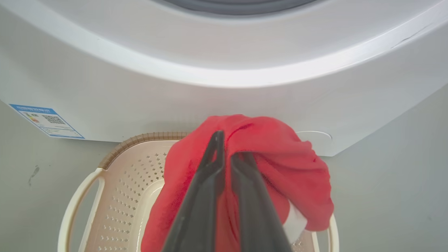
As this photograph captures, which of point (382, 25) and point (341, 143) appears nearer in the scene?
point (382, 25)

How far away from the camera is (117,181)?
0.981 ft

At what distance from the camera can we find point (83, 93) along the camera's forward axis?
27.4 cm

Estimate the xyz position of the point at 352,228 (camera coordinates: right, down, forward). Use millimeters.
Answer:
(267, 215, 397)

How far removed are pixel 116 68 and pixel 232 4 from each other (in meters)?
0.148

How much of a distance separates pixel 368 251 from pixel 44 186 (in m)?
0.650

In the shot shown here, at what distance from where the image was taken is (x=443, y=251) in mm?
384

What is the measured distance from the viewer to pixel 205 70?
9.70 inches

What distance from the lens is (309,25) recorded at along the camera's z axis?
19.5 centimetres

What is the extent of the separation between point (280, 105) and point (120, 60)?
208mm

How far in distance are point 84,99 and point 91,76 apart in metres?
0.059

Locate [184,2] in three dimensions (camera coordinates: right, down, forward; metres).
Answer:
(-0.037, -0.114, 0.182)

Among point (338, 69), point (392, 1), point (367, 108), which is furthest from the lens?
point (367, 108)

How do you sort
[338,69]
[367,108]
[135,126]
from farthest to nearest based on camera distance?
[135,126]
[367,108]
[338,69]

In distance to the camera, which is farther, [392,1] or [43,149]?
[43,149]

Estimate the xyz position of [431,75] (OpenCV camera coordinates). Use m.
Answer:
(0.247, -0.061, 0.215)

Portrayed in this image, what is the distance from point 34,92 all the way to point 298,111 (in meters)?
0.374

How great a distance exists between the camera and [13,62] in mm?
227

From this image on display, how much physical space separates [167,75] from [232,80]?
0.257 ft

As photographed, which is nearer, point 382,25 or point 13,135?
point 382,25

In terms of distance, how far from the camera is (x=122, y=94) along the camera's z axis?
271 mm

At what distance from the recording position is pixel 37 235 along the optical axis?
1.117 ft

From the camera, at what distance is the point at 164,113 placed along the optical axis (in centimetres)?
30.7
